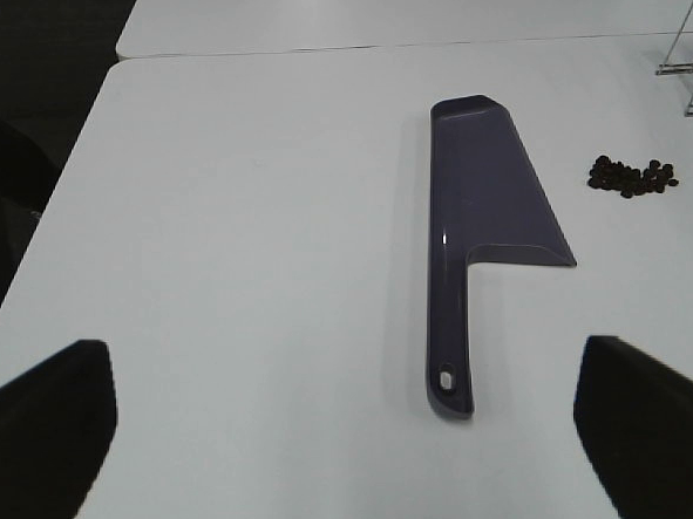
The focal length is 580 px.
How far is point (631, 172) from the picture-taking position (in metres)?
0.525

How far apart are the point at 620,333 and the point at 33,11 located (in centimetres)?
253.4

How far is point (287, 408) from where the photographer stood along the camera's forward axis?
39.8 centimetres

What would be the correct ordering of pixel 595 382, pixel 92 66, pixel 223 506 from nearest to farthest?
pixel 595 382 < pixel 223 506 < pixel 92 66

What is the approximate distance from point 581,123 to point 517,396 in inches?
12.19

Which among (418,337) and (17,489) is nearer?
(17,489)

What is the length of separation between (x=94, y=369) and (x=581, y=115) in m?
0.572

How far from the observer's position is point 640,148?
1.800 ft

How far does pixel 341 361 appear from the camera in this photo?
1.372ft

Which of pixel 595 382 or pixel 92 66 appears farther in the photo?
pixel 92 66

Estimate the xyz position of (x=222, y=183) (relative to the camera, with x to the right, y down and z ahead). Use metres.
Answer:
(-0.115, -0.071, 0.533)

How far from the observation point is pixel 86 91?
6.271ft

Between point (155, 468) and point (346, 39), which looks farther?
point (346, 39)

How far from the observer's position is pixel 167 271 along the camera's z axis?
472mm

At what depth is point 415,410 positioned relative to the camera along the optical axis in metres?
0.394

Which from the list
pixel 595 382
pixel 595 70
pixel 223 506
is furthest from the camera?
pixel 595 70

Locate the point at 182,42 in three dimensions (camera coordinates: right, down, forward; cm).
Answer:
(-19.6, -25.9, 68.2)

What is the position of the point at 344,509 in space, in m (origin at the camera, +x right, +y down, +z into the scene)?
(-0.001, 0.149, 0.358)

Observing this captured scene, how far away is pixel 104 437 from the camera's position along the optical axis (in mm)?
118

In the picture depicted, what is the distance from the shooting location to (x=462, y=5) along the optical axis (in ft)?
2.362

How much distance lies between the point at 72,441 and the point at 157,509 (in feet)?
0.949

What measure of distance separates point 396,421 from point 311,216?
0.195 m

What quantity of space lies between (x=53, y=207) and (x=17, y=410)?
1.586ft
